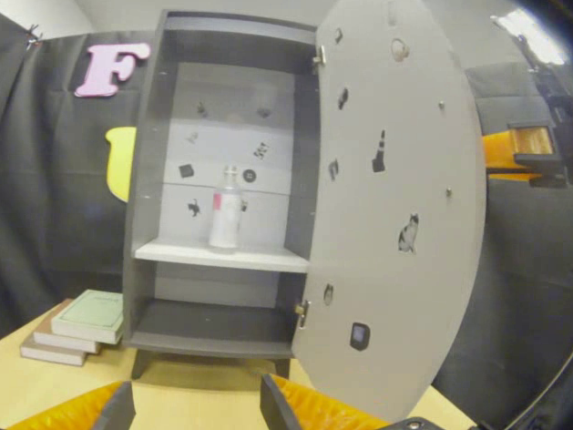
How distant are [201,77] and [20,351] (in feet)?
3.516

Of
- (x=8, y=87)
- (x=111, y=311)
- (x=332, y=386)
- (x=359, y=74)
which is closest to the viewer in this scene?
(x=332, y=386)

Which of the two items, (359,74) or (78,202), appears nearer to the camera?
(359,74)

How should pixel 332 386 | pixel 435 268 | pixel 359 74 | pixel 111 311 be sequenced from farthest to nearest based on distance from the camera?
pixel 111 311
pixel 359 74
pixel 332 386
pixel 435 268

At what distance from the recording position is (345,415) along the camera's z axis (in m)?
0.101

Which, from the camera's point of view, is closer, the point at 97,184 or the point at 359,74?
the point at 359,74

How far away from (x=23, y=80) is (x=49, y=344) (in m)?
1.286

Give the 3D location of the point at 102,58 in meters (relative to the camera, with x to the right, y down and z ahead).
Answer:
(-0.730, -0.833, 0.932)

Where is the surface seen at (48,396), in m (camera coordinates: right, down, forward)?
(-0.454, 0.433, 0.332)

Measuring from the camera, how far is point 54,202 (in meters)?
0.829

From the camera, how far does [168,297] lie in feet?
2.553

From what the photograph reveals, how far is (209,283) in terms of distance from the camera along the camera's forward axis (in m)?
0.814

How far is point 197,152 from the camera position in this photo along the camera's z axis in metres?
0.825

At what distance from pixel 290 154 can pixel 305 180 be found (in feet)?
0.670

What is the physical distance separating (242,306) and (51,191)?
85.8 cm

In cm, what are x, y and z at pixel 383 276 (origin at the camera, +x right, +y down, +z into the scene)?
(12.9, 8.4, 35.4)

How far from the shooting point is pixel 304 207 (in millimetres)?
716

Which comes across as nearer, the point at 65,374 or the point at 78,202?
the point at 65,374

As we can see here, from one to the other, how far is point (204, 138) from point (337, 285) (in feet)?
2.052

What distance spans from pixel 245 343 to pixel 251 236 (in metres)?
0.374

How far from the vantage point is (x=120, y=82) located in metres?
0.957

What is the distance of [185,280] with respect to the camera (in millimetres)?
792

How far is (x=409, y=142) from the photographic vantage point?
32.4 cm
